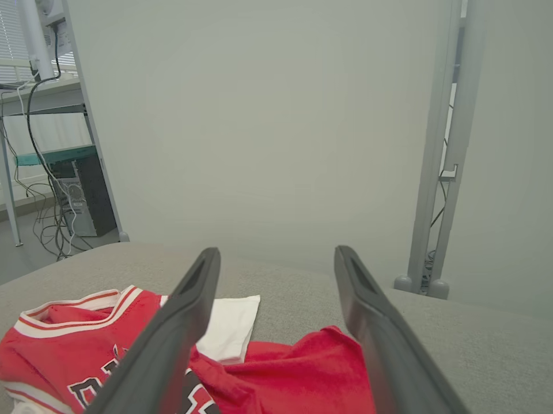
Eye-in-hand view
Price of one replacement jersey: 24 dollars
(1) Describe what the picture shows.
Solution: Two dark gripper fingers reach over a grey surface holding red clothing and a white cloth, with pale partition panels behind and a desk with cables at the left.
(2) distance camera the garment at (309, 368)
Use centimeters. Digits only.
Solution: 23.1
(3) Find the depth of the surface at (163, 291). Use centimeters. Digits only.
Solution: 39.2
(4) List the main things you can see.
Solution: Gripper fingers, clothing, white cloth, table, partition panels, cables, computer tower
(5) Estimate depth: the surface at (209, 16). Use centimeters. Digits only.
Solution: 67.4
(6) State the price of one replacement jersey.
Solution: One replacement jersey costs 24 dollars.
(7) Looking at this photo, is the surface at (67, 187) farther from the camera than the surface at (110, 340)?
Solution: yes
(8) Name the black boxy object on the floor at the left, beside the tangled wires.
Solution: A computer tower
